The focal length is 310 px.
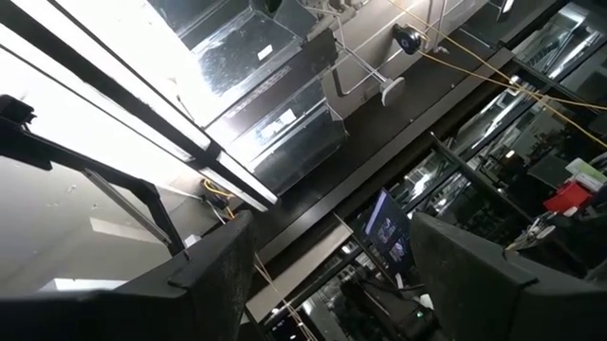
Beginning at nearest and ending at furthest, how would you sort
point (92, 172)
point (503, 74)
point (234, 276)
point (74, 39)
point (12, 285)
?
1. point (234, 276)
2. point (92, 172)
3. point (74, 39)
4. point (12, 285)
5. point (503, 74)

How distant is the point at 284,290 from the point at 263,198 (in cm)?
141.0

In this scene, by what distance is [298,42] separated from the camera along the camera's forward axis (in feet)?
6.705

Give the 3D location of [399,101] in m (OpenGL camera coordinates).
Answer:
(1.038, 0.796, -3.533)

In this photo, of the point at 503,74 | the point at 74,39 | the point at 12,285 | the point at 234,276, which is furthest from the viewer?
the point at 503,74

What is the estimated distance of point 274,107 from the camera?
238.9 centimetres

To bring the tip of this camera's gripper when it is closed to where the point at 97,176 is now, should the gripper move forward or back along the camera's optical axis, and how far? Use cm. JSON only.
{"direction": "forward", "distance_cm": 67.4}

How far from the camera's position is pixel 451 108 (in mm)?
3452

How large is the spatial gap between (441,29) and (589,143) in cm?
199.0

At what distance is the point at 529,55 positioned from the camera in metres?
3.539

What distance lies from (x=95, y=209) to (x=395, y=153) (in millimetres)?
2894

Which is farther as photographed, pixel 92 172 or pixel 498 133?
pixel 498 133

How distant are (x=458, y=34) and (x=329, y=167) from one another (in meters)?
2.160

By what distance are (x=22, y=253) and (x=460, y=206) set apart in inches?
165.51

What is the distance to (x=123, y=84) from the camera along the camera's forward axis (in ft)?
3.970

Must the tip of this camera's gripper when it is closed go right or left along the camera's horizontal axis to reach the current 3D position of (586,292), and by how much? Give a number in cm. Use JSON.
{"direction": "right", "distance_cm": 3.3}

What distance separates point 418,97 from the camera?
350.7cm

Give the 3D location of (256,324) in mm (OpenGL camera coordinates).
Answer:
(-537, -1559, -3105)

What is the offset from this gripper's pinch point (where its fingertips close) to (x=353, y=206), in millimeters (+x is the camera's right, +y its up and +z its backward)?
(492, -395, -3426)

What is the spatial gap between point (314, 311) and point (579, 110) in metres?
3.766

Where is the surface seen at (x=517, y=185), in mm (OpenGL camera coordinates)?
(2426, -166, -3560)

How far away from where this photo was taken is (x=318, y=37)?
2.204 metres

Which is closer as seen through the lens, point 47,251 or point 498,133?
point 47,251

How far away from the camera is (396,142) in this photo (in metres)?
3.464

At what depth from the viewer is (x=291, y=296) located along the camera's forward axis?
3.589 meters

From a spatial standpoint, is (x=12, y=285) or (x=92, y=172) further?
(x=12, y=285)

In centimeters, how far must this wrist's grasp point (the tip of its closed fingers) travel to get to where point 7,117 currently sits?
74.7
